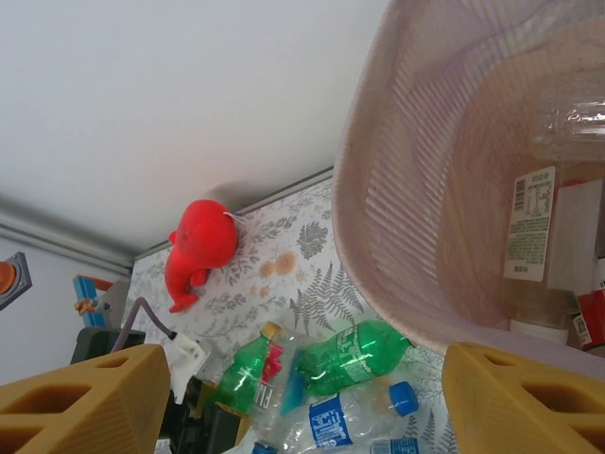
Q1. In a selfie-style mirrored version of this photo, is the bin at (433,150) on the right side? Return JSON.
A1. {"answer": "no"}

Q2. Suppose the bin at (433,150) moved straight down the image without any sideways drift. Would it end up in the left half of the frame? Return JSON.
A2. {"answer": "no"}

